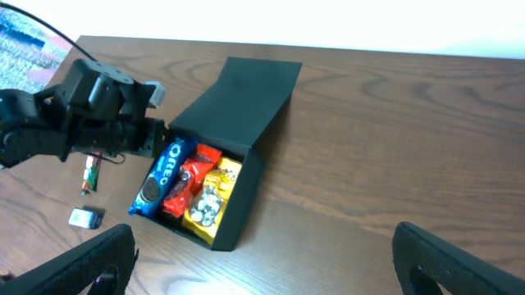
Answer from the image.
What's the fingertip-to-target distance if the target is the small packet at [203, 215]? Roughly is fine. About 41 centimeters
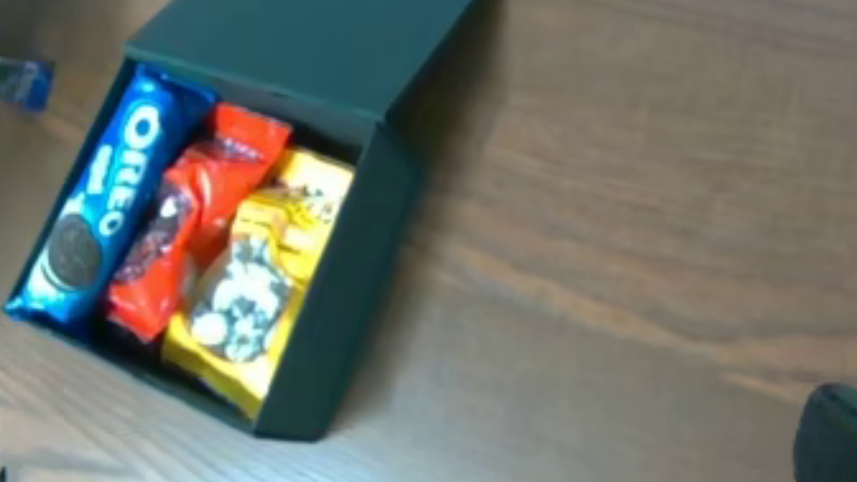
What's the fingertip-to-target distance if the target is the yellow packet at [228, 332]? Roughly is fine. About 40 centimeters
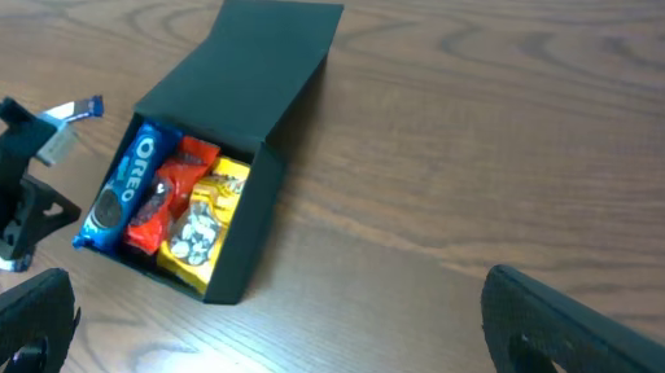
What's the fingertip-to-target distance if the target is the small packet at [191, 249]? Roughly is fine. About 41 centimeters
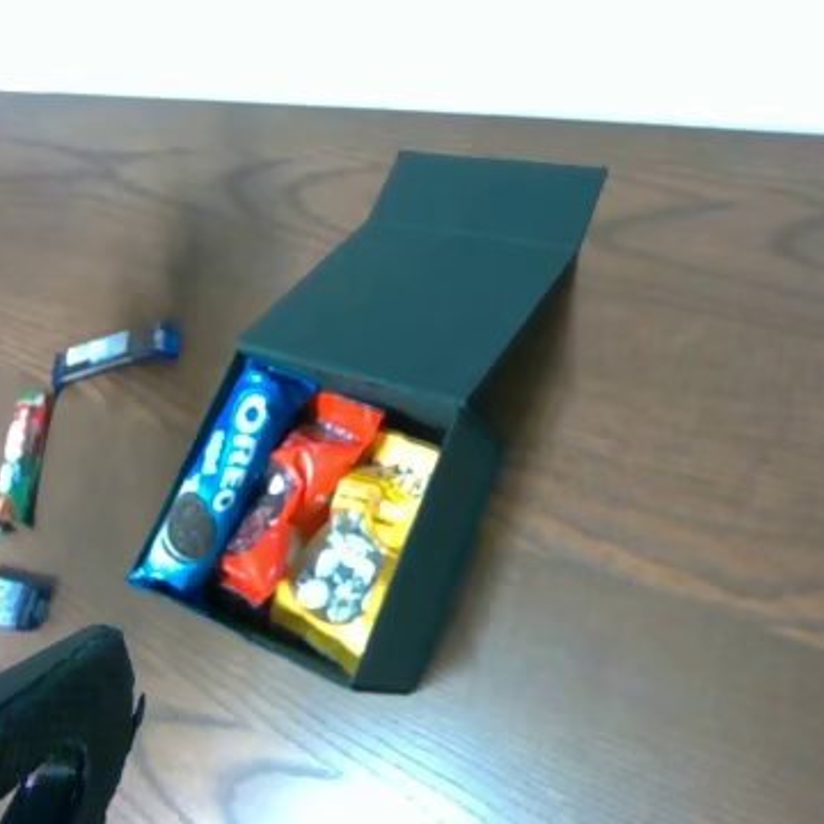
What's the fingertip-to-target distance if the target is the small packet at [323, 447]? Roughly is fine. About 44 centimeters
